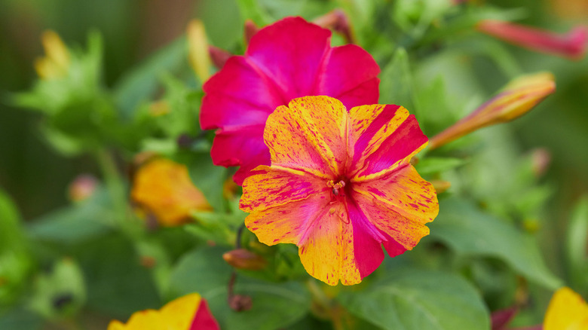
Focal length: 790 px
**Question:** Depth to the green leaf at 490,239, please. Roughly is fine. Don't use digits.
**Answer:** five inches

